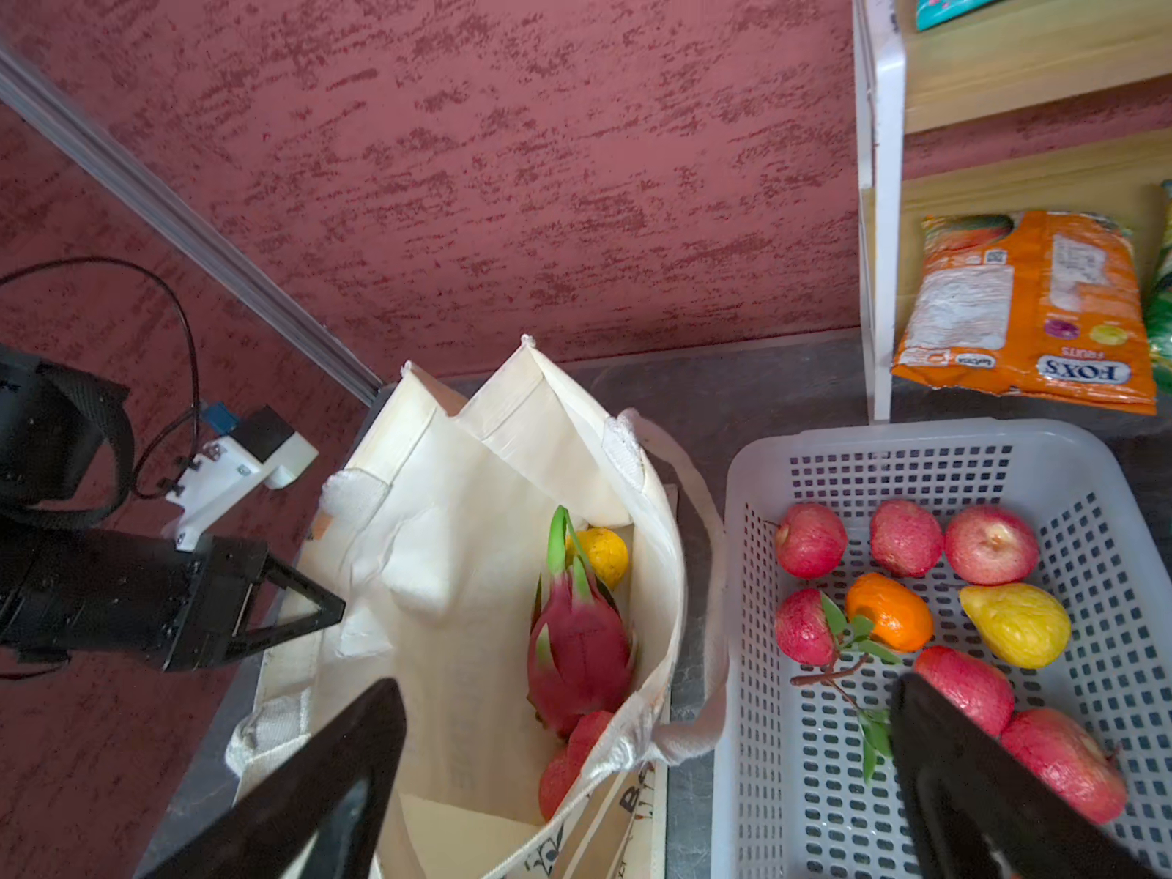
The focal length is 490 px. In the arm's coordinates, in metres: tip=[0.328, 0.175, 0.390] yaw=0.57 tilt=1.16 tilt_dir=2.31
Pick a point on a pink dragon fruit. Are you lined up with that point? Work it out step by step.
Pink dragon fruit: at (580, 647)
Going straight down, the gripper lands at: (810, 800)
Offset right in the image ≈ -0.149 m
Offset up in the image ≈ 0.093 m
Image right, in the arm's axes = (cos(yaw), sin(yaw)) = (cos(0.57), sin(0.57)) = (0.842, 0.540)
Image up, in the arm's axes = (-sin(yaw), cos(yaw)) = (-0.540, 0.842)
Move = offset right × image right + offset up × image up = -0.149 × (0.842, 0.540) + 0.093 × (-0.540, 0.842) = (-0.176, -0.002) m
New position = tip + move = (0.328, 0.175) + (-0.176, -0.002) = (0.152, 0.173) m
Distance to move = √((-0.176)² + (-0.002)²) = 0.176 m
Lined up (within 0.02 m)? 0.176 ≥ 0.02, so no
